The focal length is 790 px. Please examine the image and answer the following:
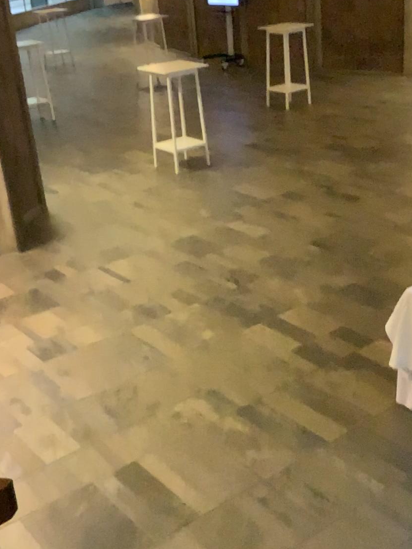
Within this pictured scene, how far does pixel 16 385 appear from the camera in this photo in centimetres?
502

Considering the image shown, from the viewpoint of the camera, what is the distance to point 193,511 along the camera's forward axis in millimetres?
3803

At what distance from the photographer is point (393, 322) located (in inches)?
172

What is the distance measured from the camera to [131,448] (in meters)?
4.32

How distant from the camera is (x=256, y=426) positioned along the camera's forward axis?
4401mm

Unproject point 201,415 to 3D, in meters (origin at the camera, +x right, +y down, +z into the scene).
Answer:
(-0.03, 0.81, 4.55)

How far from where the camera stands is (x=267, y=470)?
4.03m

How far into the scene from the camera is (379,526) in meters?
3.59

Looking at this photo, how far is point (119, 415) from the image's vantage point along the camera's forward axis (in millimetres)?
4626

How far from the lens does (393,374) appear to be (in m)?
4.52
